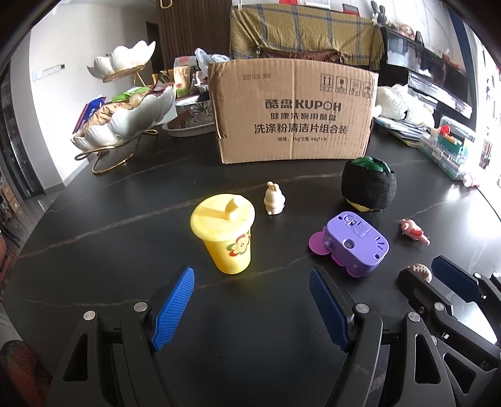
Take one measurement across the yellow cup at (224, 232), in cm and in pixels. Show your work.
Physical size ≈ 3.9 cm
Opposite edges: (192, 230), (250, 235)
Size in the image = sqrt((250 - 192)^2 + (235 - 230)^2) = 58 px
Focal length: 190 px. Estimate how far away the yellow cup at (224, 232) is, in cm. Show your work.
Distance = focal length * physical size / size in the image = 190 * 3.9 / 58 = 12.8 cm
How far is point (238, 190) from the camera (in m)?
0.234
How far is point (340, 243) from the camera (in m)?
0.136
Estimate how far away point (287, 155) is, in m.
0.270
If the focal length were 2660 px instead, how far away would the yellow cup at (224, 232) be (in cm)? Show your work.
Distance = focal length * physical size / size in the image = 2660 * 3.9 / 58 = 178.9 cm
